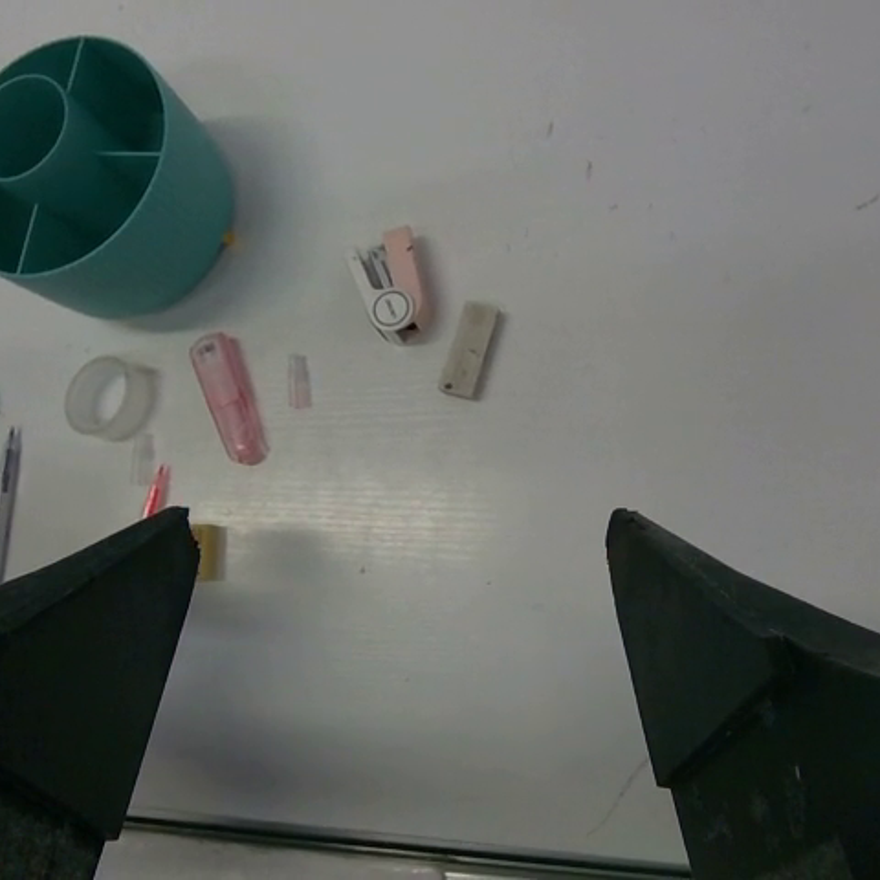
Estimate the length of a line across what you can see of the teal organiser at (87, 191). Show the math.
Physical size ≈ 15.0 cm
Edges: (0, 276), (179, 97)
Size in the image = √((179 − 0)² + (276 − 97)²) = 253 px
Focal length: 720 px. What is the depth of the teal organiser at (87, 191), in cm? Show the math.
Distance from the camera = focal length × physical size / size in the image = 720 × 15.0 / 253 = 42.7 cm
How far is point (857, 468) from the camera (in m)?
0.354
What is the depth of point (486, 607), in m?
0.386
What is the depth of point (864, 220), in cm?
37.5
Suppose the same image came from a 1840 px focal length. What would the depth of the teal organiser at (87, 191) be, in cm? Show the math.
Distance from the camera = focal length × physical size / size in the image = 1840 × 15.0 / 253 = 109.1 cm
